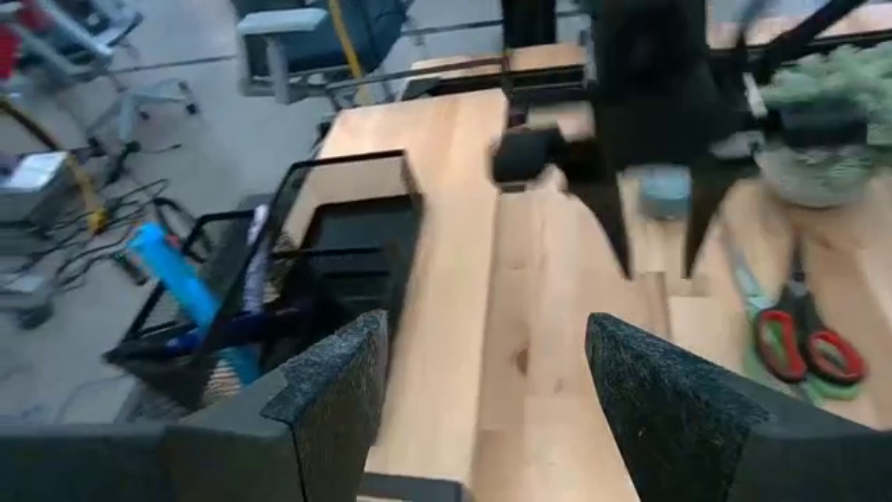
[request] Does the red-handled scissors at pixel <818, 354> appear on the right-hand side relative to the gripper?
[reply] yes
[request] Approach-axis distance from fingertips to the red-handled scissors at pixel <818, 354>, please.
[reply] ~8.8 in
